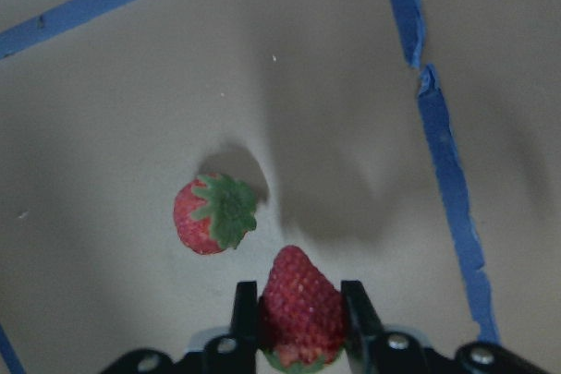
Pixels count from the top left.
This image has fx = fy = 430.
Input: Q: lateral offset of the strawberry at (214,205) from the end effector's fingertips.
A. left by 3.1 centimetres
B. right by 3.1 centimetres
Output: A. left by 3.1 centimetres
